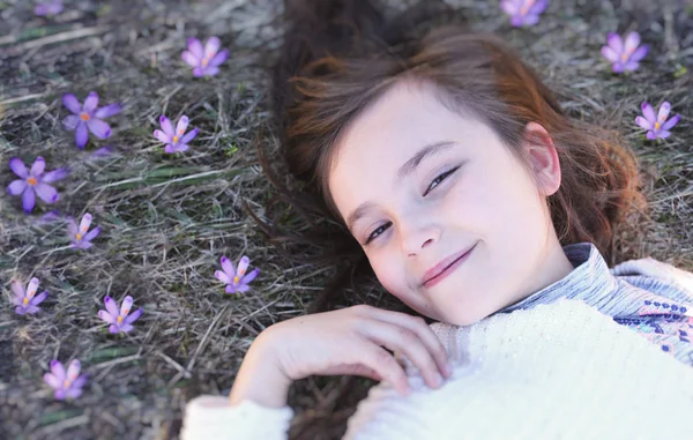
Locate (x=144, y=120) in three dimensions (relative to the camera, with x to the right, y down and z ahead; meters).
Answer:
(-0.58, -0.29, 2.28)

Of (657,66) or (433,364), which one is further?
(657,66)

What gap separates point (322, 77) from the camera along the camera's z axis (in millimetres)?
2154

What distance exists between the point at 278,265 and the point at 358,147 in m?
0.52

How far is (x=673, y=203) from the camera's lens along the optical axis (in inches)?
88.7

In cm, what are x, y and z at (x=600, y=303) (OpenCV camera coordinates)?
(58, 19, 182)

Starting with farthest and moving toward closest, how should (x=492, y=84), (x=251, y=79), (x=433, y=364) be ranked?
(x=251, y=79)
(x=492, y=84)
(x=433, y=364)

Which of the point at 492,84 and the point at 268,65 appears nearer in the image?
the point at 492,84

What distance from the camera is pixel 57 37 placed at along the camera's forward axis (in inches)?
97.6

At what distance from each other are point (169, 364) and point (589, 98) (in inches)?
57.0

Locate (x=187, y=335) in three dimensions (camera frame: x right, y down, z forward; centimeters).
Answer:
(-40, 29, 201)

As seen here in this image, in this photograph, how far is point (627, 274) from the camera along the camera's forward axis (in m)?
2.08

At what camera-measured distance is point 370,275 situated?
2.17 metres

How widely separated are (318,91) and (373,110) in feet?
0.87

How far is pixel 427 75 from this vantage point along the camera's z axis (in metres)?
1.89

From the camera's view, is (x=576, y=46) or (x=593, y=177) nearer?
(x=593, y=177)

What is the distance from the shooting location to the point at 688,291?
1.95 meters

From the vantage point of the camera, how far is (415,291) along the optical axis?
1727 millimetres

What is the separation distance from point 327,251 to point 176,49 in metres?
0.86

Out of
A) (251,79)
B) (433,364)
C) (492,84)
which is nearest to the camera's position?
(433,364)

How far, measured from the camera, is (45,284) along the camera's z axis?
6.64ft

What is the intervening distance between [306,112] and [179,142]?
0.40 m

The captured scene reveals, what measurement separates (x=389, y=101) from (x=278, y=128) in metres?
0.53
